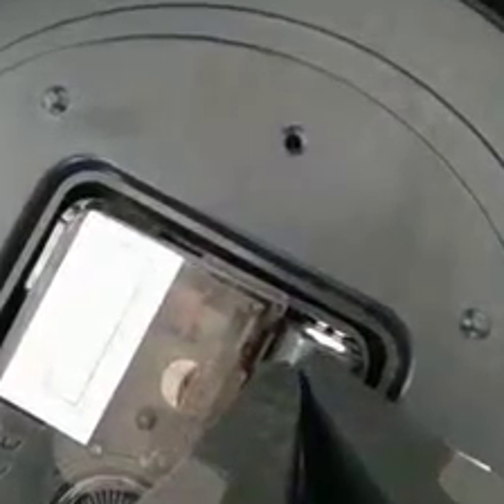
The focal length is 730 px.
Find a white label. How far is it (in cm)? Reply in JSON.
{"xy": [120, 266], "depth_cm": 12.3}
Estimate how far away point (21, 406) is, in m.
0.121
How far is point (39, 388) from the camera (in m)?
0.121
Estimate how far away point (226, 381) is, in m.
0.119
